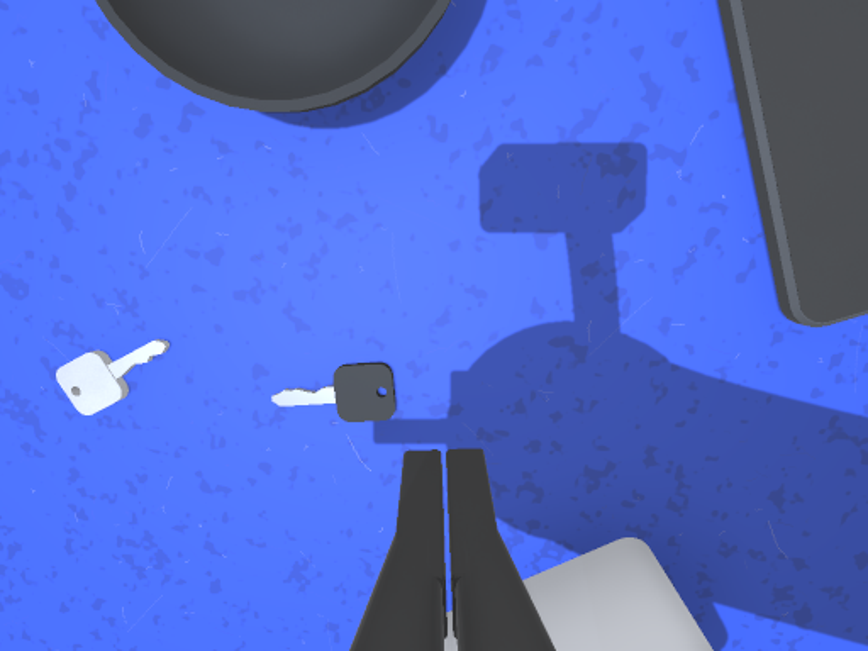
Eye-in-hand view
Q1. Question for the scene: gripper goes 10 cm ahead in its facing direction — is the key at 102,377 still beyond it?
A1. No

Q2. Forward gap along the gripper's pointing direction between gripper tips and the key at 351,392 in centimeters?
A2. 5.4 cm

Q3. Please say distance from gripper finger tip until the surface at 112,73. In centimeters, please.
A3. 17.4 cm

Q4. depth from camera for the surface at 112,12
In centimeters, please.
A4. 11.4 cm

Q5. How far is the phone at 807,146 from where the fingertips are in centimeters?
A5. 14.9 cm

